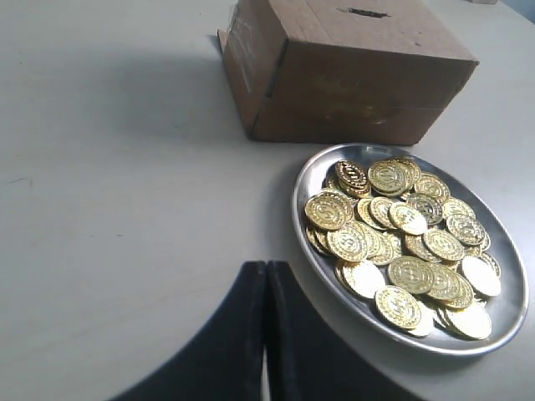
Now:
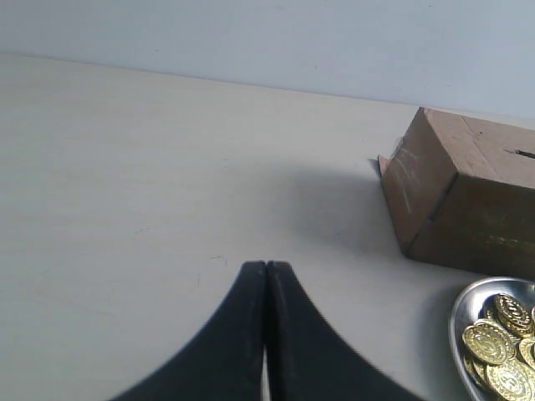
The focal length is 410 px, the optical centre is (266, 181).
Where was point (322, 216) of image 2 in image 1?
[156, 109]
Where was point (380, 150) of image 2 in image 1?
[218, 24]
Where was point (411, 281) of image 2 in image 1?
[257, 164]
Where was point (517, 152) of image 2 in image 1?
[349, 10]
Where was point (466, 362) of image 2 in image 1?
[309, 234]
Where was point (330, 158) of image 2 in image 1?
[162, 38]
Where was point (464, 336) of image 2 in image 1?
[306, 209]
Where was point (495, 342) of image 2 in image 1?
[335, 208]
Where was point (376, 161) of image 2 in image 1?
[216, 37]
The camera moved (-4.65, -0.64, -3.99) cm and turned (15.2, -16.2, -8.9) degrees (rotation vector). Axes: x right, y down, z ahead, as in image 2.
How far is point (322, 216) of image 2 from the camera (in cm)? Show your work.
Match in image 1: (156, 109)
Lens distortion: small
With the camera's turn undone = (156, 109) rotated by (-15.2, 16.2, 8.9) degrees = (279, 213)
Disparity in x = 279 − 322 = -43 px
Pixels from centre = 279 − 266 = 13 px
Depth = (focal length × move right − pixels from centre × move ahead) / disparity = (410 × (-4.65) − 13 × (-3.99)) / (-43) = (-1906.5 − (-51.87)) / (-43) = -1854.63 / (-43) = 43.1 cm
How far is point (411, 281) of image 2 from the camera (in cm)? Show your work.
Match in image 1: (257, 164)
Lens distortion: small
With the camera's turn undone = (257, 164) rotated by (-15.2, 16.2, 8.9) degrees = (371, 284)
Disparity in x = 371 − 411 = -40 px
Pixels from centre = 371 − 266 = 105 px
Depth = (focal length × move right − pixels from centre × move ahead) / disparity = (410 × (-4.65) − 105 × (-3.99)) / (-40) = (-1906.5 − (-418.95)) / (-40) = -1487.55 / (-40) = 37.2 cm
